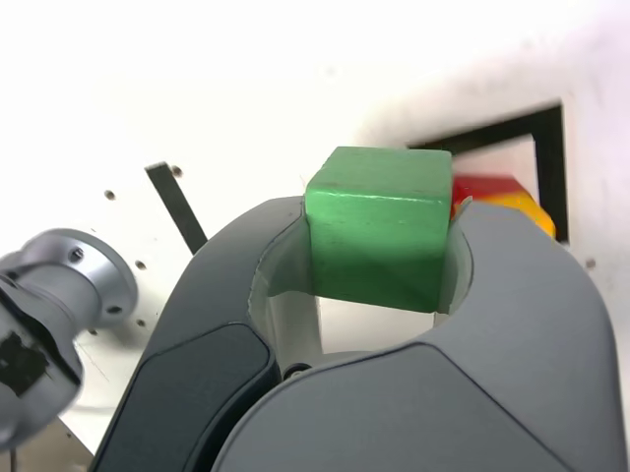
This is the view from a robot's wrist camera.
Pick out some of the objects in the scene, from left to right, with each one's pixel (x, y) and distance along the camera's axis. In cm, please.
red block: [465, 186], 25.5 cm
yellow block: [521, 201], 22.3 cm

